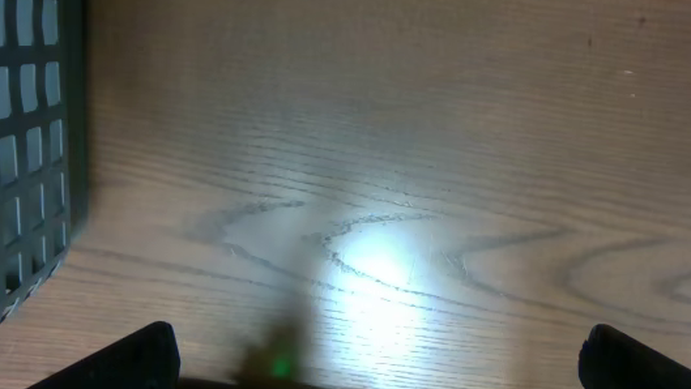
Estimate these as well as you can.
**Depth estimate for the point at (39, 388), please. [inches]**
2.7 inches

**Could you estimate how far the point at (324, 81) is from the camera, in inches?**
12.2 inches

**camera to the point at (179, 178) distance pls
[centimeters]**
34.3 centimeters

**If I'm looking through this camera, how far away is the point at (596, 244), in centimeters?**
33.9 centimeters

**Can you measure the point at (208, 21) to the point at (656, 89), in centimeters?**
32.8 centimeters

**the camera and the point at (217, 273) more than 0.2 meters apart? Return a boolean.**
true

